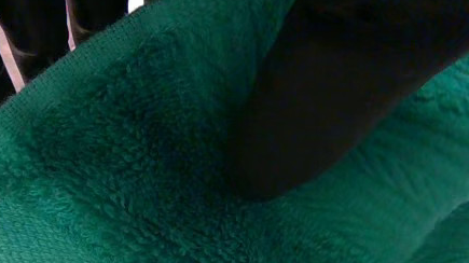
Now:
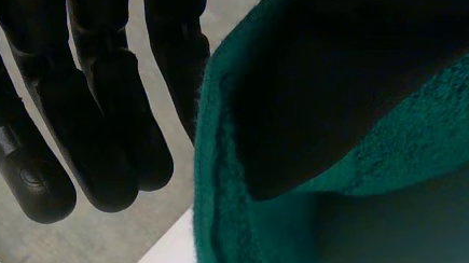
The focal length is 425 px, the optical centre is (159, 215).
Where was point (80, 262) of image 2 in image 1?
out of view
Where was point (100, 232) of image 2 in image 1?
out of view
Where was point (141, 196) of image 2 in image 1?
out of view
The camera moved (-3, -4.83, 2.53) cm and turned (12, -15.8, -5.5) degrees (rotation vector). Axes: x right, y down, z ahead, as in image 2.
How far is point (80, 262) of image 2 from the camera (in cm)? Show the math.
Match in image 1: out of view, so can't triangulate
Estimated depth: about 67.4 cm
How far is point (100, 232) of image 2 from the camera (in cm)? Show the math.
Match in image 1: out of view, so can't triangulate
Estimated depth: about 66.5 cm
